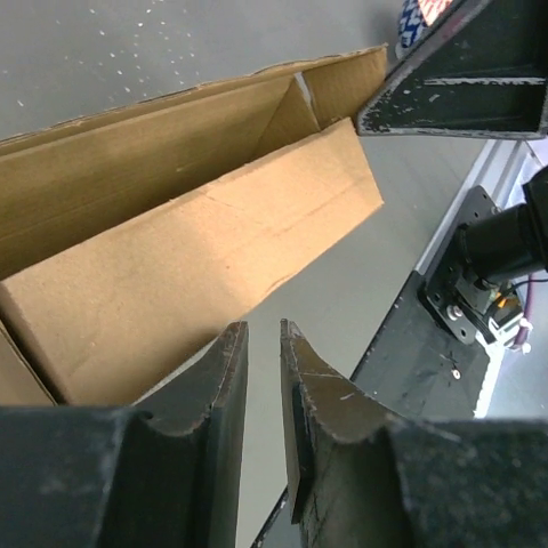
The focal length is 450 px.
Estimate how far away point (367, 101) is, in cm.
21.2
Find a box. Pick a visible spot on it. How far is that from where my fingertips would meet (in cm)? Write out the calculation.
Where the fingertips would meet: at (262, 332), depth ≈ 14.9 cm
Box: at (162, 240), depth ≈ 14.2 cm
Ahead = object depth - fingertip depth = 14.2 - 14.9 = -0.7 cm
Right of the fingertips ≈ -3.2 cm
Down from the fingertips ≈ -3.0 cm
Total distance = √(ahead² + right² + down²) = √((-0.7)² + (-3.2)² + (-3.0)²) = 4.4 cm
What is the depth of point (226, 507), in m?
0.078
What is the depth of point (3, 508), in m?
0.030
